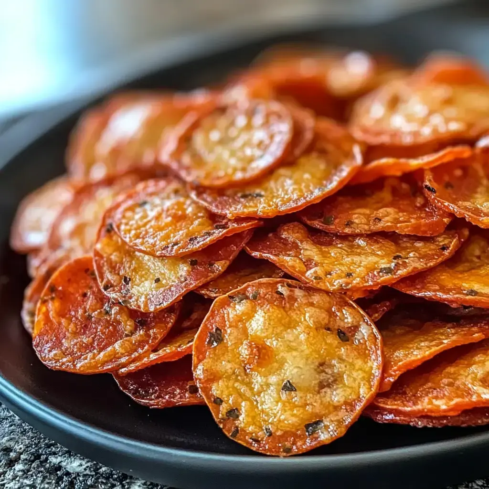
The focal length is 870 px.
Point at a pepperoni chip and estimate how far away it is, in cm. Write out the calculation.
Location: (351, 256)
Edges: (248, 251), (449, 256)
Size in the image = √((449 − 248)² + (256 − 251)²) = 201 px
Physical size ≈ 3.9 cm
Distance = focal length × physical size ÷ size in the image = 870 × 3.9 ÷ 201 = 16.9 cm
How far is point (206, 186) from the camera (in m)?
0.18
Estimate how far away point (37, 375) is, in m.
0.17
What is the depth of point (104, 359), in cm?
17.0
